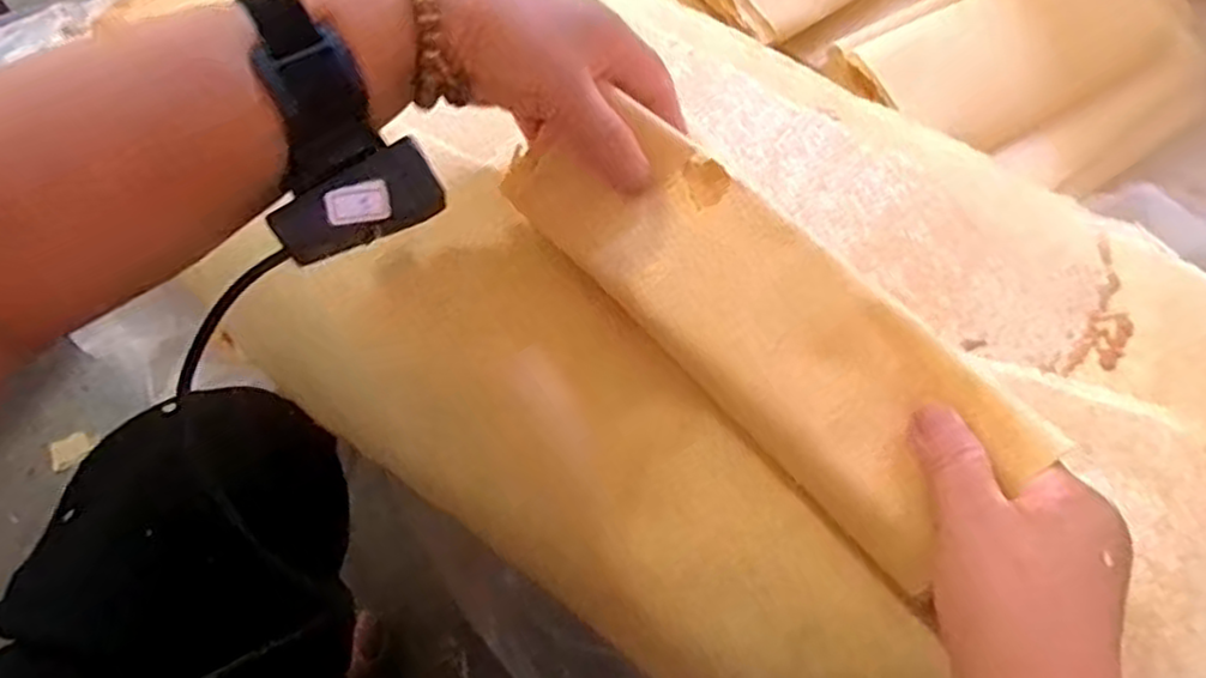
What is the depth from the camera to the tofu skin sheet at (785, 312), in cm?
37.1
